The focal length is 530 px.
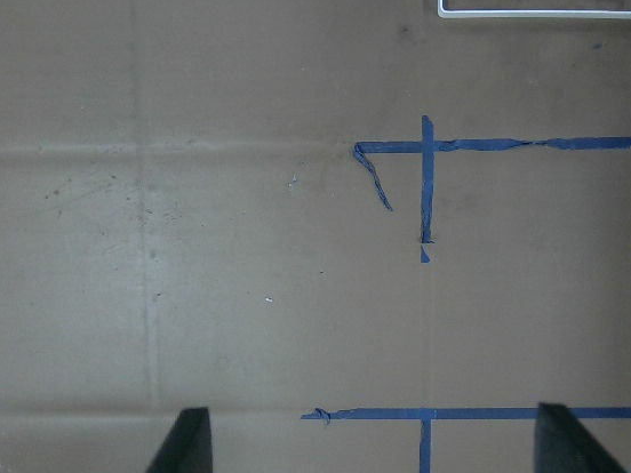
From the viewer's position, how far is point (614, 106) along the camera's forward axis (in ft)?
1.460

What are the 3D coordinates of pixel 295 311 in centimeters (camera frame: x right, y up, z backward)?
(-1.8, -6.7, -47.8)

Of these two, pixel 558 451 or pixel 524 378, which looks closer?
pixel 558 451

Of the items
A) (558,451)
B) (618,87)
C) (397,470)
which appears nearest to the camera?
(558,451)

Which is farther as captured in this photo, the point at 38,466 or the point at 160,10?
the point at 38,466

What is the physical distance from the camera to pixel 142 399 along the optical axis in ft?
1.621

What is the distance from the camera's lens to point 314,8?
450 millimetres

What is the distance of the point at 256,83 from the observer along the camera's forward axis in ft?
1.506

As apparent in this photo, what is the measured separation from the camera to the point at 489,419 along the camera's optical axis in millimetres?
479

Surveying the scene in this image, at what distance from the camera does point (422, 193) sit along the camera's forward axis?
0.461 m

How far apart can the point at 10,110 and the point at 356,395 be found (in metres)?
0.398

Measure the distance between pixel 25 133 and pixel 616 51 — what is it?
516 mm

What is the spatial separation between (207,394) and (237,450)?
0.194 feet

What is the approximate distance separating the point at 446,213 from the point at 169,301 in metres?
0.258

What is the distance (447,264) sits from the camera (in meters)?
0.467

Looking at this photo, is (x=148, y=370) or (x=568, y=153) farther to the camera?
(x=148, y=370)

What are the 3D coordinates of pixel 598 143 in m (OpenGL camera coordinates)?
(0.243, 0.080, -0.449)

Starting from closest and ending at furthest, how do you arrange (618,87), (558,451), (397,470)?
(558,451) < (618,87) < (397,470)

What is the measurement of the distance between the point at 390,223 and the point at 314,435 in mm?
206

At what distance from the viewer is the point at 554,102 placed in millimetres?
447

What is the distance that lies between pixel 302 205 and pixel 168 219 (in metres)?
0.119

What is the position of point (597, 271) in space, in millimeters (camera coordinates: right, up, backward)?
(247, -31, -460)

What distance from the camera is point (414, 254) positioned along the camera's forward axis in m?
0.467
